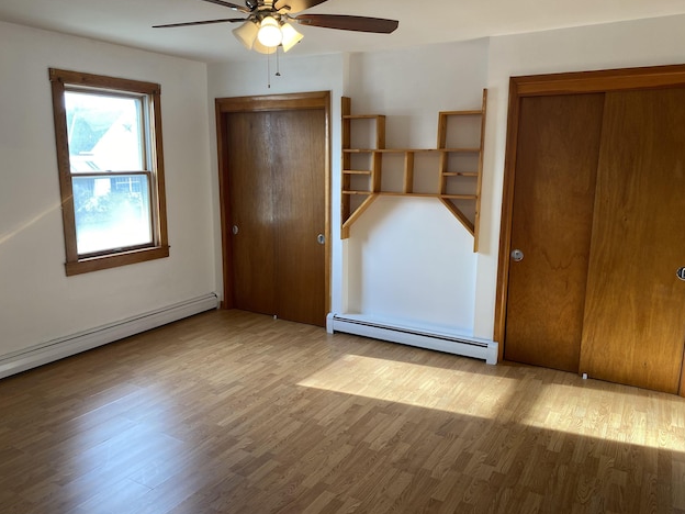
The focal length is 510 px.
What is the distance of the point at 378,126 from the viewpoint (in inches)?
171

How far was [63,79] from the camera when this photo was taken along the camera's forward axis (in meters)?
3.89

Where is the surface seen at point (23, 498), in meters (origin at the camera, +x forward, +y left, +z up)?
(2.45, 1.53, -1.15)

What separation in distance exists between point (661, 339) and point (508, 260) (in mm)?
1159

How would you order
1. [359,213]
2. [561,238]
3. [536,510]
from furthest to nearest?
[359,213], [561,238], [536,510]

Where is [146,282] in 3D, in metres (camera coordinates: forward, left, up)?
(4.78, 1.84, -0.24)

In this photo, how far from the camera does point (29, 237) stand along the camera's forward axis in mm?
3806

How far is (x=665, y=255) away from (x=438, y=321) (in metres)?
1.79

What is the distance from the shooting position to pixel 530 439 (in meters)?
3.01

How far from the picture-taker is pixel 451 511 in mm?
2399

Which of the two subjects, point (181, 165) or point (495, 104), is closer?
point (495, 104)

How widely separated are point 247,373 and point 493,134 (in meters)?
2.61

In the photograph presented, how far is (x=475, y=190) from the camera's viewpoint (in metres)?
4.11

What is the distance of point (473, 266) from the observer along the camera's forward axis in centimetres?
424

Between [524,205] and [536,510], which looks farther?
[524,205]

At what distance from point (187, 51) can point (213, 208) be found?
1.61 meters

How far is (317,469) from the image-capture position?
271cm

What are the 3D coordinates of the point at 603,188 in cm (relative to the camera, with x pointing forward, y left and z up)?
(360, -183, 48)

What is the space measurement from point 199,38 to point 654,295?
3814 millimetres

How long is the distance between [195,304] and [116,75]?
90.1 inches

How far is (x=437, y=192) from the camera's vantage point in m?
4.26

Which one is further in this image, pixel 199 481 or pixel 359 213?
pixel 359 213

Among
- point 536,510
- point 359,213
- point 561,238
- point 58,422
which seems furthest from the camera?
point 359,213
